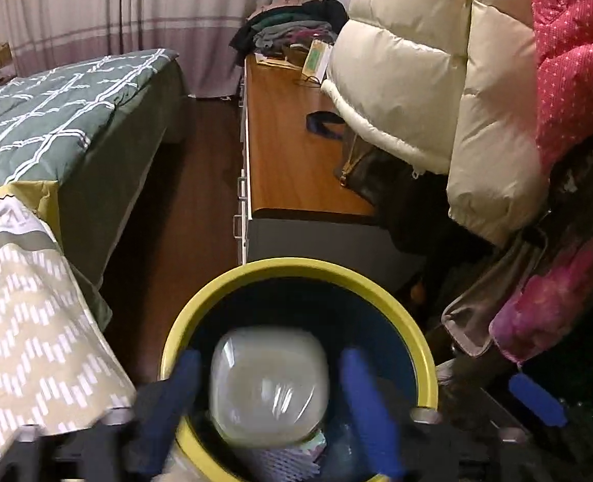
camera-to-point at (40, 273) distance = 201 mm
camera range to the point at (63, 45) = 1850 mm
the point at (126, 338) → the point at (4, 221) length = 840 mm
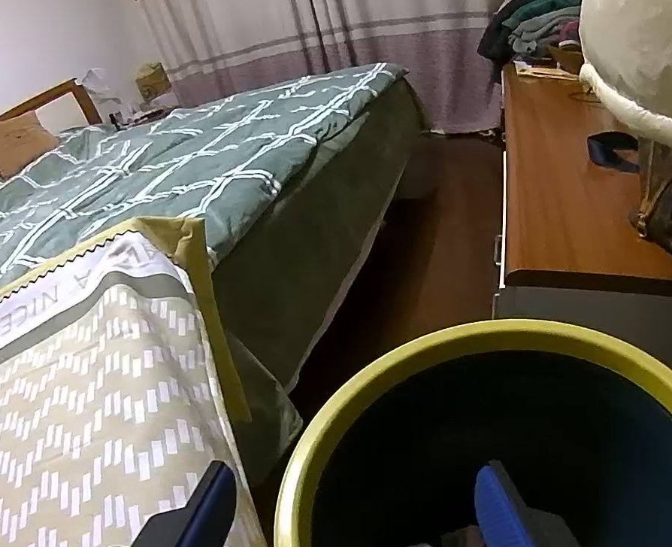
camera-to-point at (670, 451) distance = 195 mm
camera range to the point at (480, 284) = 1497 mm
the point at (435, 150) → the point at (480, 284) length = 1382 mm
